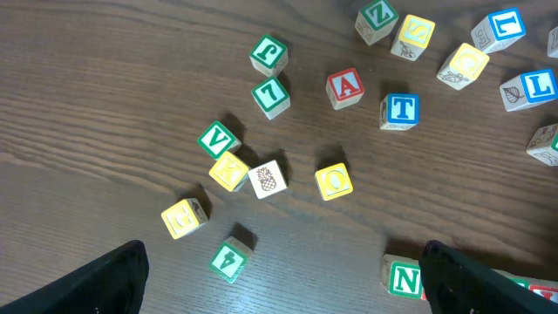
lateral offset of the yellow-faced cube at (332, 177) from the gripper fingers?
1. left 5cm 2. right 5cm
2
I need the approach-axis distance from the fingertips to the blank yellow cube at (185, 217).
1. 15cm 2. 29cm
1
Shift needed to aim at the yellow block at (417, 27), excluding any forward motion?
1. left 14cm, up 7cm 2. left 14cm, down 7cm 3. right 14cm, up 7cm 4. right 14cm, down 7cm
3
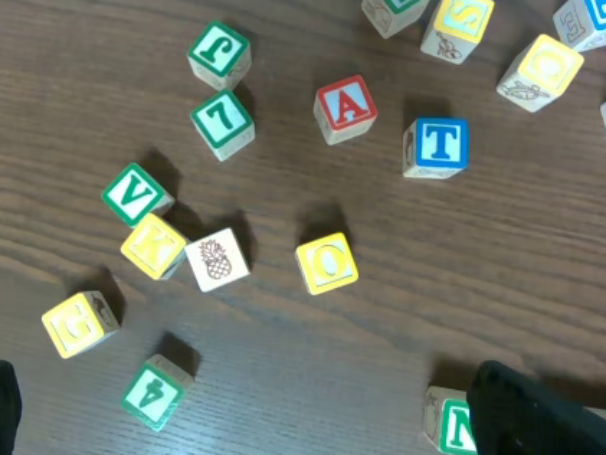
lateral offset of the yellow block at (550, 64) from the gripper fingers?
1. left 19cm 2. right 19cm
2
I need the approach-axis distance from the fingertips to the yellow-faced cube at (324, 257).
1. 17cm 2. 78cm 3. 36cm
1
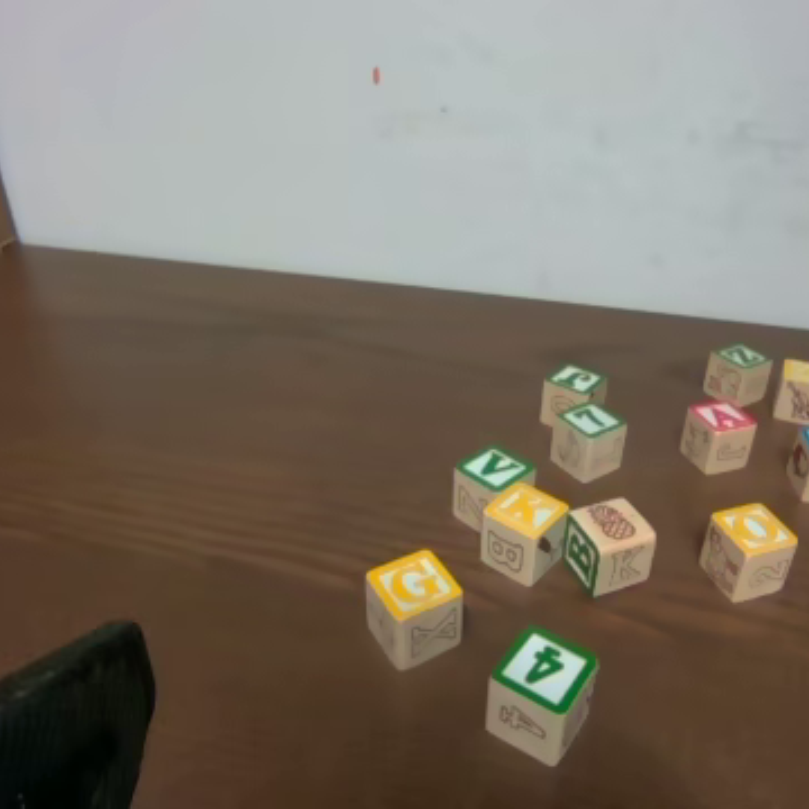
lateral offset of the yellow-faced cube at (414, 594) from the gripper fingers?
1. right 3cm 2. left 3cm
2
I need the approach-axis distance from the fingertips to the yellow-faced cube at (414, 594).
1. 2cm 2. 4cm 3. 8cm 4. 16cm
4
